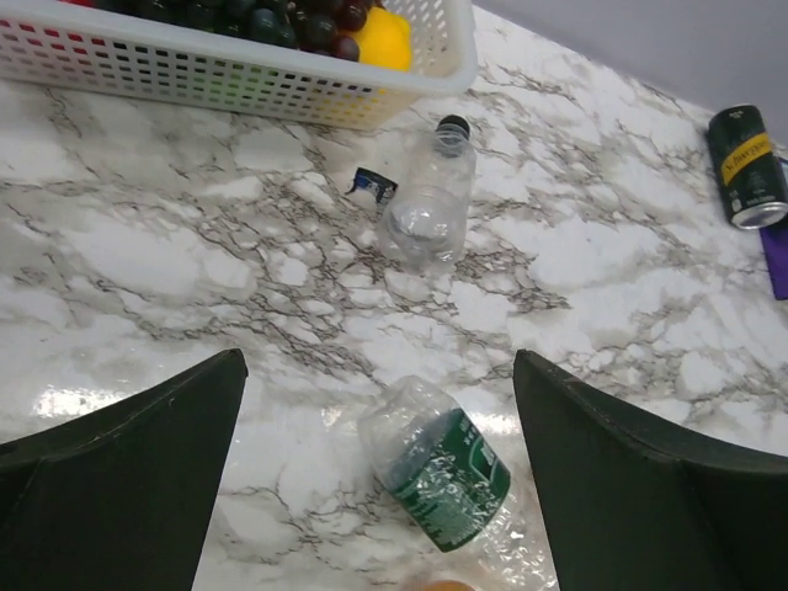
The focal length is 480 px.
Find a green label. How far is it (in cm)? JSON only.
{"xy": [452, 498], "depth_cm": 29.1}
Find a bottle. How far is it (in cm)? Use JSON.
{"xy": [431, 458], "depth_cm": 29.5}
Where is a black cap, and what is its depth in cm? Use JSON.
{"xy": [450, 122], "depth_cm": 41.7}
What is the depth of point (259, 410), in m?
0.312
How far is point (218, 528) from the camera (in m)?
0.284
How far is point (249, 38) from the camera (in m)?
0.269
